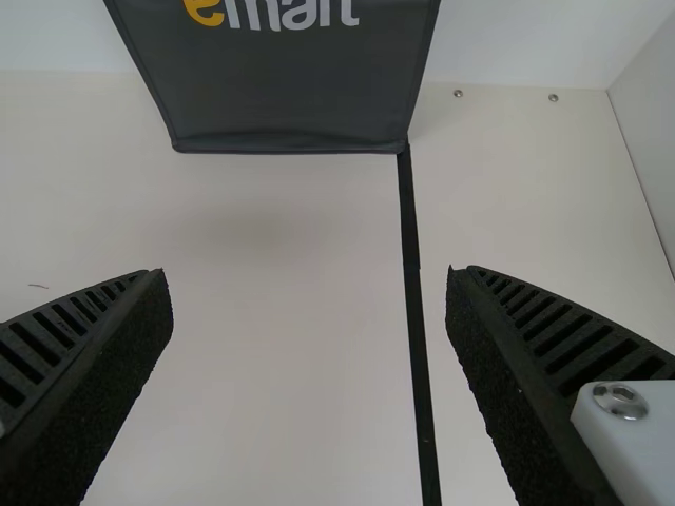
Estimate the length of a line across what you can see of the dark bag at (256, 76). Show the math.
Real size ≈ 28.9 cm
Opposite edges: (142, 76), (421, 76)
Apparent size = 421 − 142 = 279 px
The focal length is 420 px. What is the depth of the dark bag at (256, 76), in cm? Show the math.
Distance from the camera = focal length × real size ÷ apparent size = 420 × 28.9 ÷ 279 = 43.5 cm
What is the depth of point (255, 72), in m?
0.410
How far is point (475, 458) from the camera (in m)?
0.390
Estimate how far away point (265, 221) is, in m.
0.488
